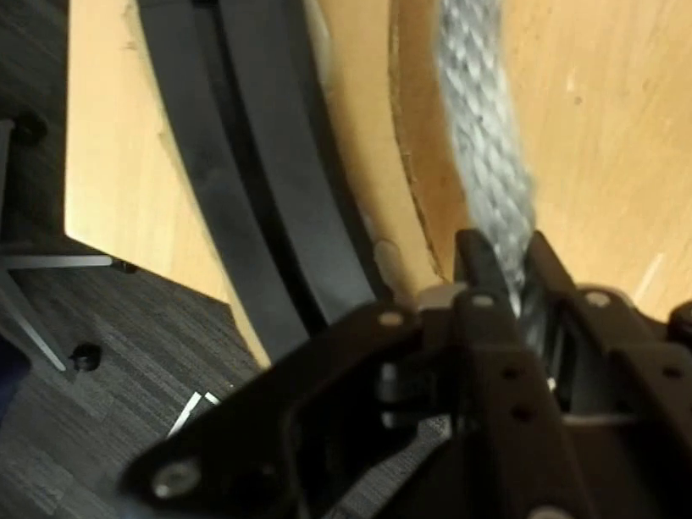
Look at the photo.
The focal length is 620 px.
**quick q: point [309, 35] under 60 cm from the cam? Return a boolean.**
True

**please estimate depth for point [266, 483]**
8.7 cm.

**Are the camera and point [483, 91] separated by more than 12 cm? Return a boolean.**
True

**Checking: how far is point [682, 31] from point [266, 483]?**
26.8 cm.

**Is point [478, 35] located more distant from the camera compared to point [658, 132]? Return a boolean.**
False

**What's the camera's distance to point [682, 31]?**
26.0 cm.

